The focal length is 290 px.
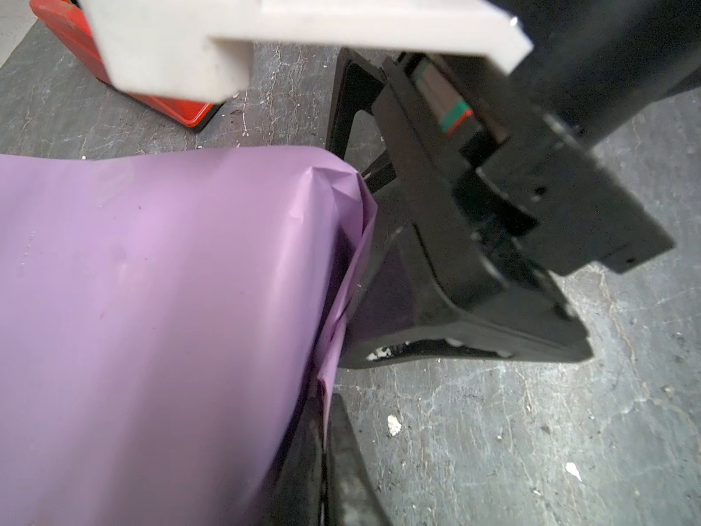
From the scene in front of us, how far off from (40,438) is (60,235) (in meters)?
0.068

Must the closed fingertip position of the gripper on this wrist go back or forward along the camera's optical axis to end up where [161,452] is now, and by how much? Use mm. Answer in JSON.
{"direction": "back", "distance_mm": 20}

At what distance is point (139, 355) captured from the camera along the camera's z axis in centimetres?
8.7

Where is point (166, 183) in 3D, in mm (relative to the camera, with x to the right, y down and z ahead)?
(-71, -29, 106)

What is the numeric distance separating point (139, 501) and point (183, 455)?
0.65 inches

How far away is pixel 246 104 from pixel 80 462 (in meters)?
0.224

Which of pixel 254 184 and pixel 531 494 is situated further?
pixel 531 494

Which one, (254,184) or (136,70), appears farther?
(254,184)

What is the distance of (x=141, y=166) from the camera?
0.372ft

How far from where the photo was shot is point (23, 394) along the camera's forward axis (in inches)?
3.49

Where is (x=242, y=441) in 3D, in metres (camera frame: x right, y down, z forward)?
(-0.027, 0.042, 0.073)

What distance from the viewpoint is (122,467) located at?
76 millimetres

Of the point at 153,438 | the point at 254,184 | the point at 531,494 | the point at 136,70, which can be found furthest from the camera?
the point at 531,494

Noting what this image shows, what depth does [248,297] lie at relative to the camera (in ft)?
0.281

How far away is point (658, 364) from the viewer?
141mm

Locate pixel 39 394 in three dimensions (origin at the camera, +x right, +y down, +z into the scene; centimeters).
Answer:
(-10.1, 4.0, 8.8)

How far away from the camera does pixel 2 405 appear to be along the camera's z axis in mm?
88

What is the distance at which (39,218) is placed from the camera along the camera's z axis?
0.110 m

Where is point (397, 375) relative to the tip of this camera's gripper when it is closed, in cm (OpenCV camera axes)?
(3.2, 0.5, 5.6)

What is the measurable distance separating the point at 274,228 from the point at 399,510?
0.420 ft

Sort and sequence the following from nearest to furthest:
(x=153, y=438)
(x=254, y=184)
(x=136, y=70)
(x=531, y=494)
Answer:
(x=136, y=70) < (x=153, y=438) < (x=254, y=184) < (x=531, y=494)

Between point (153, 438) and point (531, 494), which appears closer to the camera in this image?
point (153, 438)

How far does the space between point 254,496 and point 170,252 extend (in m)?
0.073

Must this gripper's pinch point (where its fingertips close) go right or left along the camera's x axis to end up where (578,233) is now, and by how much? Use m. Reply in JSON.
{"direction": "right", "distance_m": 0.058}

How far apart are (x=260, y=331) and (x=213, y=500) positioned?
0.039 metres

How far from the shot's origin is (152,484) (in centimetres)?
7.4

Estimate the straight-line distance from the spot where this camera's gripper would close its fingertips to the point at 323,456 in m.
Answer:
0.022
